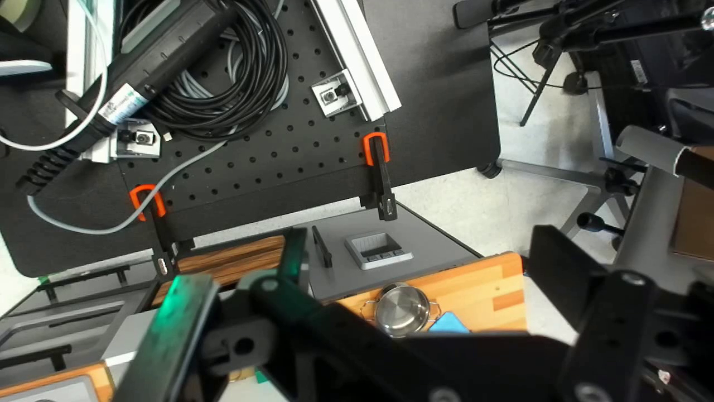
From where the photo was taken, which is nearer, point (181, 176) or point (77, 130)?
point (77, 130)

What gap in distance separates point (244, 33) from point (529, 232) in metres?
1.370

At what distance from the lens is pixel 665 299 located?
11.6 cm

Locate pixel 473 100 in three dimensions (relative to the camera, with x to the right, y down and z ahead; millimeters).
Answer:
(169, -144, 585)

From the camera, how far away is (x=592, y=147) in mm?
1581

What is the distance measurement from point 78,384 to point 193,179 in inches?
17.05

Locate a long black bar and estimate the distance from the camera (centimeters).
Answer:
[167,61], 41.8 centimeters

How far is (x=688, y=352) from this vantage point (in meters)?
0.113

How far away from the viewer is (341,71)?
50.4 cm

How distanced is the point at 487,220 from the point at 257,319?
1.487 meters

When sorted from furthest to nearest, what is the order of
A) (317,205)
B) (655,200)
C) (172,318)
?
(655,200), (317,205), (172,318)

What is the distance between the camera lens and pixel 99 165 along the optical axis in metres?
0.498

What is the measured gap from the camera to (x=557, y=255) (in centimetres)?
14.2

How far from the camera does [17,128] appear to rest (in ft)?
1.552

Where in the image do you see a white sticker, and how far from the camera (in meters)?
(124, 103), 0.416 meters

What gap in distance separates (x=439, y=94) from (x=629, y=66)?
3.327 ft

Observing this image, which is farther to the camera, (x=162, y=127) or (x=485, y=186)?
(x=485, y=186)

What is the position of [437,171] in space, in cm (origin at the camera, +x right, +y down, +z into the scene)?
(11.9, -4.3, 59.8)

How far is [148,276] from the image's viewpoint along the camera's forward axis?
1067mm
